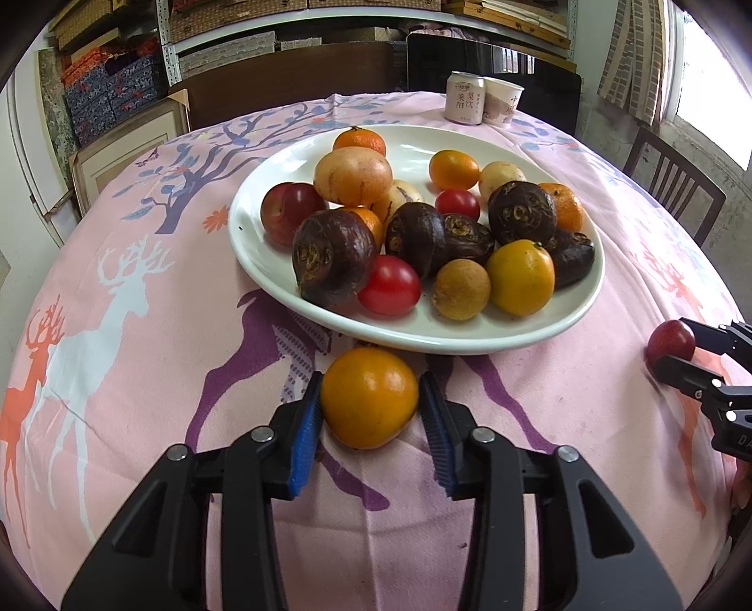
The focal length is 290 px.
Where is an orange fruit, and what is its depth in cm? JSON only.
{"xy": [369, 397], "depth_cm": 9.3}
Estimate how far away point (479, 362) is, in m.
0.131
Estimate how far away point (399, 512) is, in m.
0.093
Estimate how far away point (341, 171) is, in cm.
13.0
